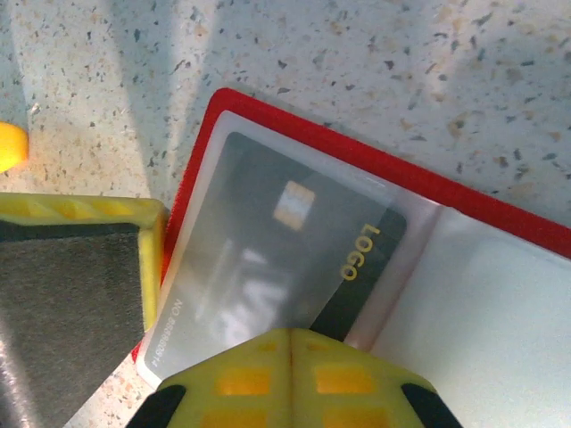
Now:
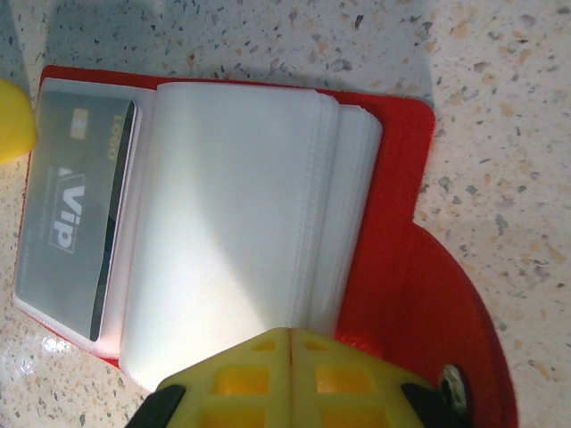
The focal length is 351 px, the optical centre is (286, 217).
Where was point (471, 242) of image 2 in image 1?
out of view
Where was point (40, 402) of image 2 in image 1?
out of view
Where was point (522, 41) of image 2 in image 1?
out of view
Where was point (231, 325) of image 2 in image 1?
out of view
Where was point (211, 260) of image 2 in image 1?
out of view
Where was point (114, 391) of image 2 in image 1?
out of view
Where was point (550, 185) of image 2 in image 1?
out of view
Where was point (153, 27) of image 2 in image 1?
[389, 64]
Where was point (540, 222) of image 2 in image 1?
out of view
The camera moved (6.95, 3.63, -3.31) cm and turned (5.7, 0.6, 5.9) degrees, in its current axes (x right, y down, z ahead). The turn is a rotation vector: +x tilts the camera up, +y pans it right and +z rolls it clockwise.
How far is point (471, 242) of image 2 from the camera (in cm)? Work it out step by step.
Same point in image 1: out of view, so can't triangulate
Depth ≈ 8.1 cm
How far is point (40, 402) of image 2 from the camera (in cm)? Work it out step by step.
Same point in image 1: out of view, so can't triangulate
Depth ≈ 15.6 cm
